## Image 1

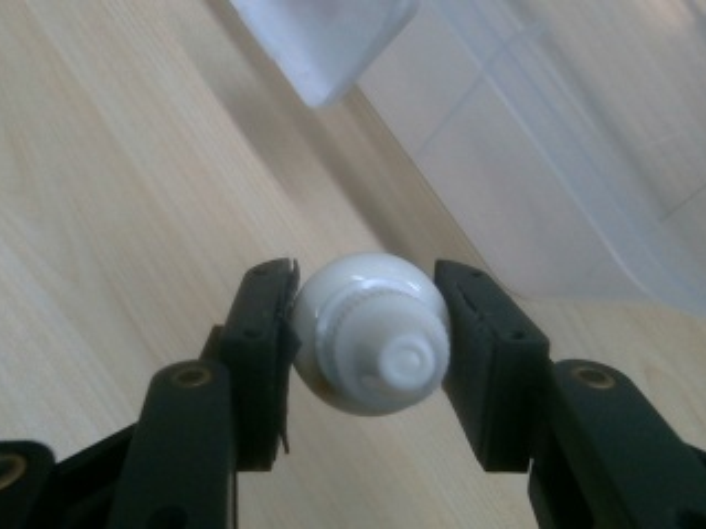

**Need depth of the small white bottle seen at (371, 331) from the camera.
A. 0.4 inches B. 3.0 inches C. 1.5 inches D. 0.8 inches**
B

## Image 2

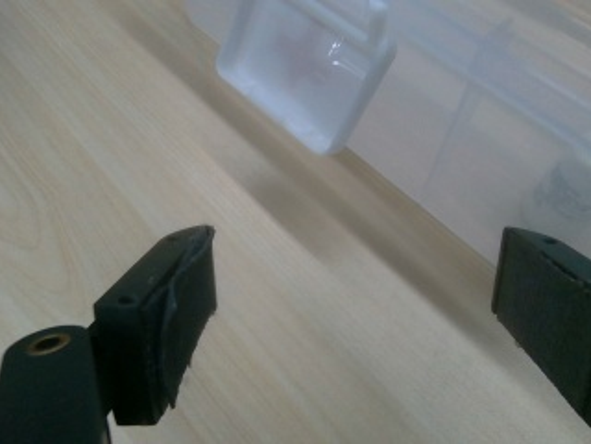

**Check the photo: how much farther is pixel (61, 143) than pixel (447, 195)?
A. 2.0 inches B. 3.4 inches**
A

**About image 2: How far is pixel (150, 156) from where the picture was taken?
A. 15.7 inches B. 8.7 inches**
B

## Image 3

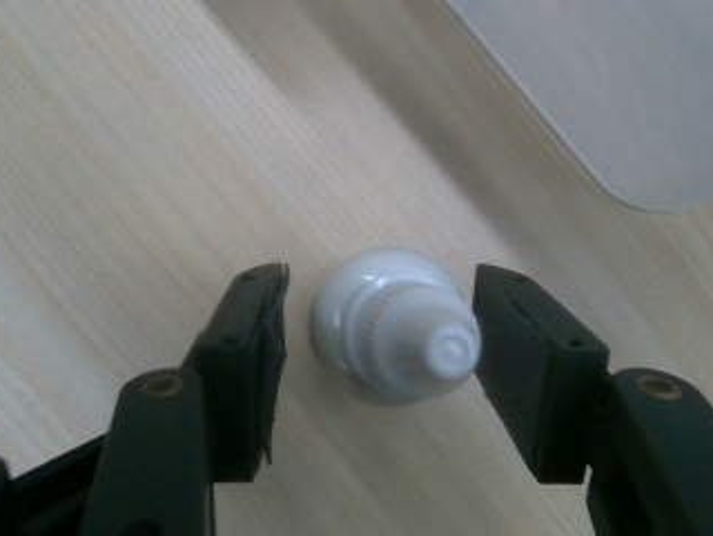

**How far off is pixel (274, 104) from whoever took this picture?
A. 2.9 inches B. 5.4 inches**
B

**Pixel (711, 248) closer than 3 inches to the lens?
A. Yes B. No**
B

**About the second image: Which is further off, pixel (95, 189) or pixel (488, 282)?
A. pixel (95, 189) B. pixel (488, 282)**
A

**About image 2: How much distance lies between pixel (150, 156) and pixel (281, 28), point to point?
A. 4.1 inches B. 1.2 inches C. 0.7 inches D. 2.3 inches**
A

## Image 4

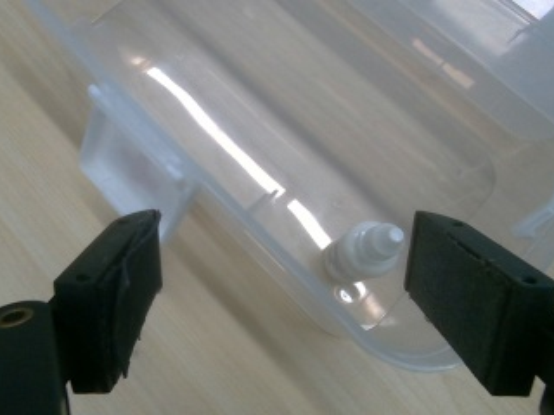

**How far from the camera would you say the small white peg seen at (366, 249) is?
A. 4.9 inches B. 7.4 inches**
B

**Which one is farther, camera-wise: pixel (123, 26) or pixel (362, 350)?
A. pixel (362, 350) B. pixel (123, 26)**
B

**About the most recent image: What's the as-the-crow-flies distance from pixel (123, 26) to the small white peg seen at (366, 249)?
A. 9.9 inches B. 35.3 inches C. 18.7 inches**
A

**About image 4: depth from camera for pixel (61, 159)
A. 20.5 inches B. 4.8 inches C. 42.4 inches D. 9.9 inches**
D

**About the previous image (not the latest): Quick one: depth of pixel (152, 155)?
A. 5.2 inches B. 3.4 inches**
A

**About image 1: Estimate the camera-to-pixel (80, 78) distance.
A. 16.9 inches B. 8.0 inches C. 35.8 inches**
B

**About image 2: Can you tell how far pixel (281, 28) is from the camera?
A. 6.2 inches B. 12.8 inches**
A

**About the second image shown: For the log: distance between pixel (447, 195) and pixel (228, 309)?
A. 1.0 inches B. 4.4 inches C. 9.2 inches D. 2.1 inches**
B

